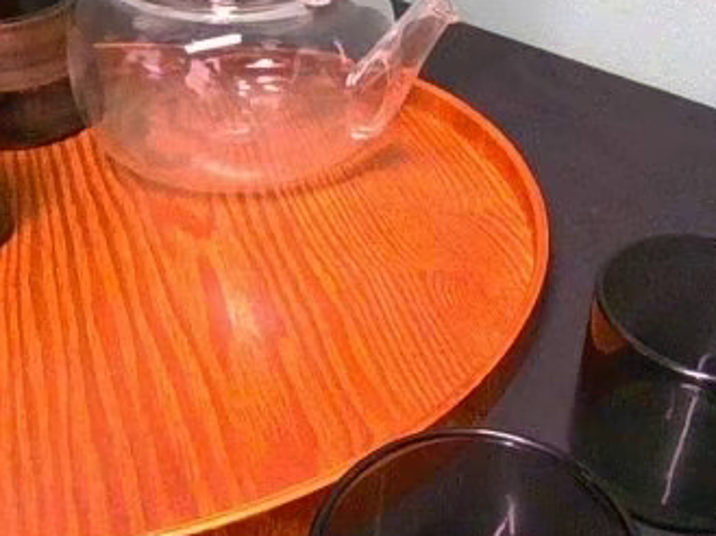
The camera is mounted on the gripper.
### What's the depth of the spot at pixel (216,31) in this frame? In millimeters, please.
About 338 millimeters.

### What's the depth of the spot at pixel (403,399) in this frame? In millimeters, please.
About 268 millimeters.

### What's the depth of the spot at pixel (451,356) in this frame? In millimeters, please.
About 284 millimeters.

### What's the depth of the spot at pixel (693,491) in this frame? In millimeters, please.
About 217 millimeters.

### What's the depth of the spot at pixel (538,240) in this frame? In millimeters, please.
About 317 millimeters.

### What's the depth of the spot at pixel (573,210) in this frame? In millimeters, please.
About 365 millimeters.

